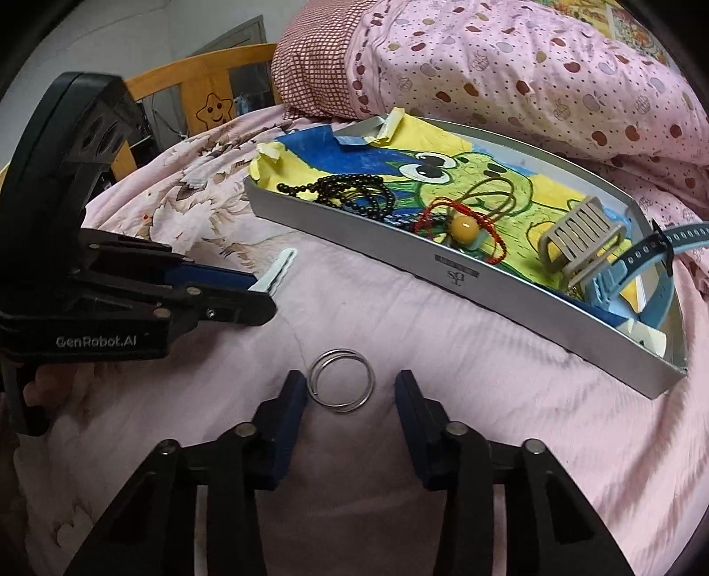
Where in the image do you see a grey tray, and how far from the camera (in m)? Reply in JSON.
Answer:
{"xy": [377, 247], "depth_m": 0.154}

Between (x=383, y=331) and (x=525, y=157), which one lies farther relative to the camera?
(x=525, y=157)

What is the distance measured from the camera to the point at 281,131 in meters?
0.393

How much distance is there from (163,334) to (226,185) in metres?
0.248

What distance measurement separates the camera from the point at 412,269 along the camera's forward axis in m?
0.149

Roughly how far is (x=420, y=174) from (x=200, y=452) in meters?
0.272

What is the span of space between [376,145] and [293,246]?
8.26 inches

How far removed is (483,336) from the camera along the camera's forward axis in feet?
0.405

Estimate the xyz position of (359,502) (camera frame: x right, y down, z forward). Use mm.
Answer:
(4, 73, 84)

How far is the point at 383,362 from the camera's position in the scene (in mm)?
121

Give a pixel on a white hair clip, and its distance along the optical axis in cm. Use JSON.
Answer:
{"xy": [277, 270], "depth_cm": 16.3}

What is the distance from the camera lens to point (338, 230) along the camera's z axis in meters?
0.164

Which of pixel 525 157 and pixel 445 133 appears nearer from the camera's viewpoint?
pixel 525 157

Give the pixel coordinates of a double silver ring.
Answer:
(342, 353)

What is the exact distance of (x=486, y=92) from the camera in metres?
0.204

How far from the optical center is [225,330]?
0.136 m

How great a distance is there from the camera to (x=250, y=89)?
1.191 m

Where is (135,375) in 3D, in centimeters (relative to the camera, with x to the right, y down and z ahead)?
(-12.7, 3.9, 12.1)

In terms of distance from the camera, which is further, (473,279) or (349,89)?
(349,89)
